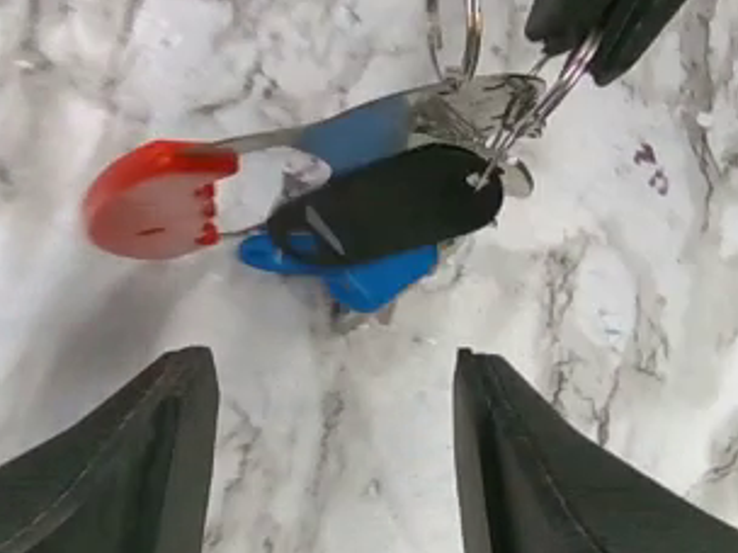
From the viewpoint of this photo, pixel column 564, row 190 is 335 mm away.
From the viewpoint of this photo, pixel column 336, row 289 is 283 mm away.
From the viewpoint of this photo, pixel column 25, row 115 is 275 mm away.
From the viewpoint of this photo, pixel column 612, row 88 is 351 mm away.
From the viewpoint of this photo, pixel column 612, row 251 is 338 mm away.
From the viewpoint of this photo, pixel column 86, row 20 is 286 mm away.
